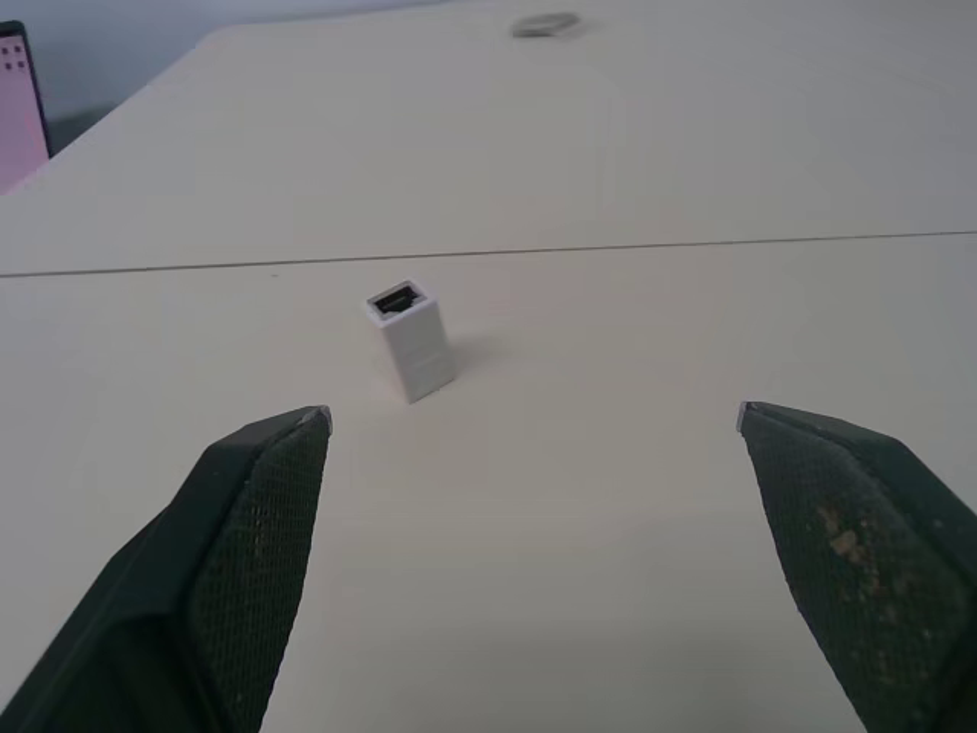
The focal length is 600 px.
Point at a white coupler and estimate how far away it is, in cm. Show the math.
Location: (409, 338)
Opposite edges: (393, 287), (439, 389)
Apparent span = sqrt((439 - 393)**2 + (389 - 287)**2) = 112 px
Physical span ~ 3.8 cm
Distance from the camera = focal length * physical span / apparent span = 600 * 3.8 / 112 = 20.4 cm
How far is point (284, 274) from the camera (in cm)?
27.9
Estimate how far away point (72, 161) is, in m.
0.422
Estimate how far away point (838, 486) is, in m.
0.073
